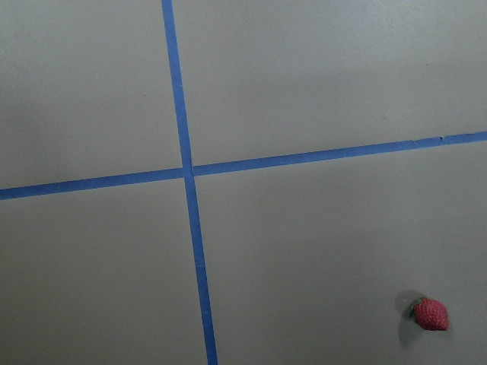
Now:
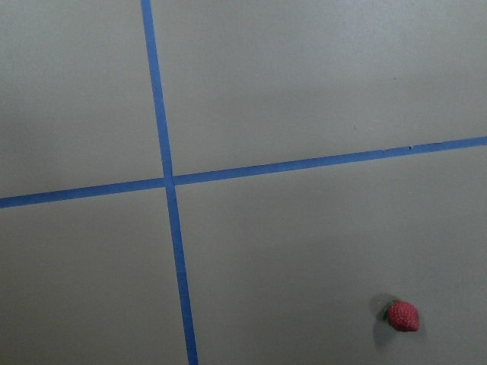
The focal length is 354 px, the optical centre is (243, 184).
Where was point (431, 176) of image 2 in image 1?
[463, 169]
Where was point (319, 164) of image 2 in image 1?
[345, 155]
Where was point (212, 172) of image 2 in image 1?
[233, 163]
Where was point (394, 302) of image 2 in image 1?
[422, 299]
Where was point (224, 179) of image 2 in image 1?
[245, 169]
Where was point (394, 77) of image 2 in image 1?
[426, 63]
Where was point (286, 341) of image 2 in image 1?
[308, 339]
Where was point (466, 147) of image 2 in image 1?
out of view
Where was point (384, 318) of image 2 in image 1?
[410, 316]
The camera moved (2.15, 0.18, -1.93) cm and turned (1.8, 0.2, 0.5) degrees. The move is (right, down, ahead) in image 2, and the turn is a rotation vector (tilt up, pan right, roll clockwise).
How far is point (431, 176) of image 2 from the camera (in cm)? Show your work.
Same point in image 1: (463, 169)
Lens distortion: small
Without the rotation = (463, 169) rotated by (-1.8, -0.2, -0.5) degrees = (461, 178)
Parallax in x = 461 - 431 = 30 px
Pixels from centre = 461 - 243 = 218 px
Depth = (focal length · move right - pixels from centre · move ahead) / parallax = (354 · 2.15 - 218 · (-1.93)) / 30 = (761.1 - (-420.74)) / 30 = 1181.84 / 30 = 39.4 cm
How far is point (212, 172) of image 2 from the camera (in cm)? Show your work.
Same point in image 1: (233, 163)
Lens distortion: small
Without the rotation = (233, 163) rotated by (-1.8, -0.2, -0.5) degrees = (232, 174)
Parallax in x = 232 - 212 = 20 px
Pixels from centre = 232 - 243 = -11 px
Depth = (focal length · move right - pixels from centre · move ahead) / parallax = (354 · 2.15 - (-11) · (-1.93)) / 20 = (761.1 - 21.23) / 20 = 739.87 / 20 = 37.0 cm
